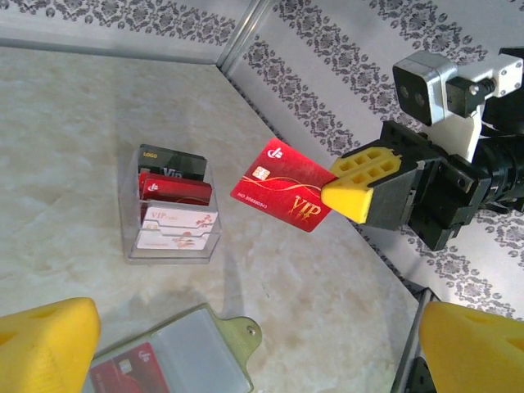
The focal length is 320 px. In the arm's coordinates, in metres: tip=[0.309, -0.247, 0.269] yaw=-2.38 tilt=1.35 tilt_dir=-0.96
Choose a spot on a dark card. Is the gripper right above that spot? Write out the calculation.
Dark card: at (172, 160)
Where the gripper would land: below the image
Offset right in the image ≈ -0.012 m
Offset up in the image ≈ 0.278 m
Image right, in the arm's axes = (cos(yaw), sin(yaw)) = (cos(-2.38), sin(-2.38)) = (-0.724, -0.690)
Image up, in the arm's axes = (-sin(yaw), cos(yaw)) = (0.690, -0.724)
Move = offset right · image right + offset up · image up = -0.012 · (-0.724, -0.690) + 0.278 · (0.690, -0.724) = (0.201, -0.193) m
New position = tip + move = (0.309, -0.247) + (0.201, -0.193) = (0.510, -0.440) m
Length of the move = √(0.201² + (-0.193)²) = 0.279 m
Lined up (within 0.02 m)? 0.279 ≥ 0.02, so no
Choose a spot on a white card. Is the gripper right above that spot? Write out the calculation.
White card: at (176, 222)
Where the gripper would land: below the image
Offset right in the image ≈ 0.020 m
Offset up in the image ≈ 0.214 m
Image right, in the arm's axes = (cos(yaw), sin(yaw)) = (cos(-2.38), sin(-2.38)) = (-0.724, -0.690)
Image up, in the arm's axes = (-sin(yaw), cos(yaw)) = (0.690, -0.724)
Move = offset right · image right + offset up · image up = 0.020 · (-0.724, -0.690) + 0.214 · (0.690, -0.724) = (0.133, -0.169) m
New position = tip + move = (0.309, -0.247) + (0.133, -0.169) = (0.442, -0.416) m
Length of the move = √(0.133² + (-0.169)²) = 0.215 m
Lined up (within 0.02 m)? 0.215 ≥ 0.02, so no
